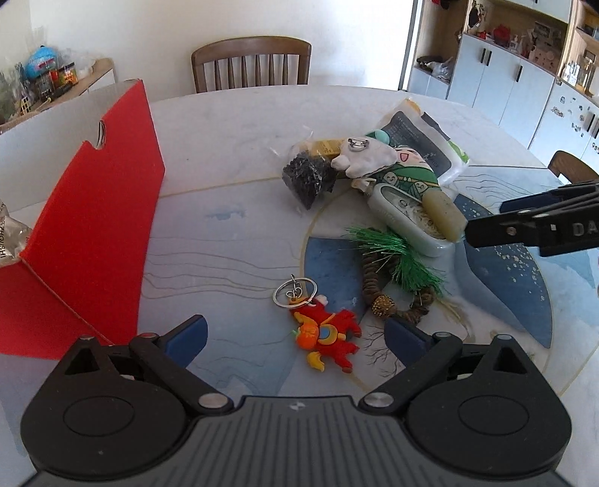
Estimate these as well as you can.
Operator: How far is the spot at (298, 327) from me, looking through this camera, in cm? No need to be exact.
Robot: 17 cm.
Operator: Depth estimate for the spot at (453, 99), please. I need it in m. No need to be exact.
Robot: 2.09 m.
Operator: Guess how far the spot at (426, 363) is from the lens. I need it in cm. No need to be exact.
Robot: 7 cm.
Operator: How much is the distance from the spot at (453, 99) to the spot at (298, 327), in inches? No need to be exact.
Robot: 109 in.
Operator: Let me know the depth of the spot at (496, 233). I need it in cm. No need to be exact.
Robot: 14 cm.
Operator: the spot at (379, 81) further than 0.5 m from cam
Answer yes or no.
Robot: Yes.
